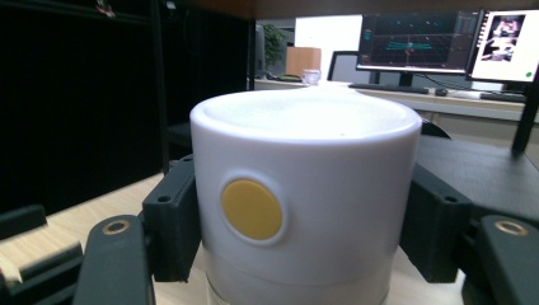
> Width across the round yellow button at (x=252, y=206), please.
Approx. 0.6 inches
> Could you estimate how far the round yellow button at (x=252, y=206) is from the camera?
Approx. 2.4 inches
